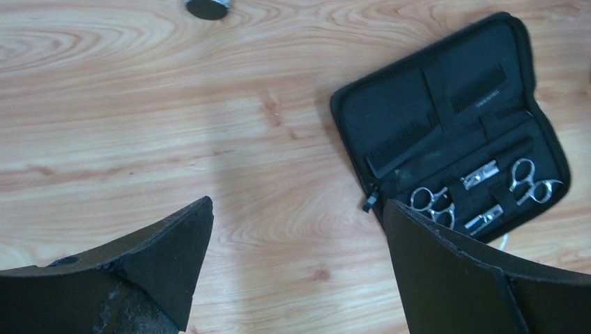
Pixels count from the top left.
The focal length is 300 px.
<question>Would you mind estimating how wide the black comb seen at (474, 94) is? Use centimetres.</question>
<answer>2.9 cm</answer>
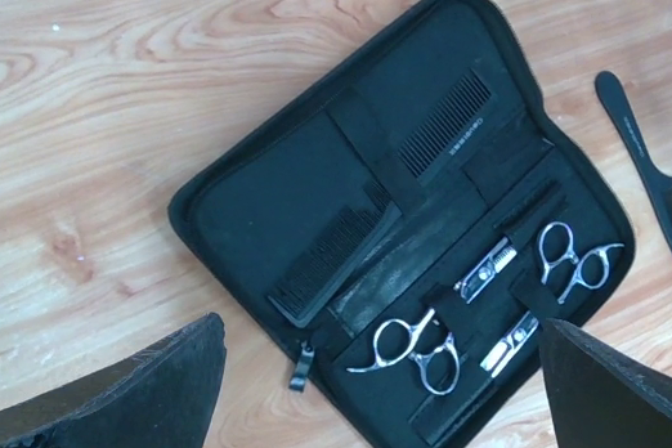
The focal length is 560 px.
<question>Would you mind estimating how wide the case is? Use centimetres.</question>
<answer>22.0 cm</answer>
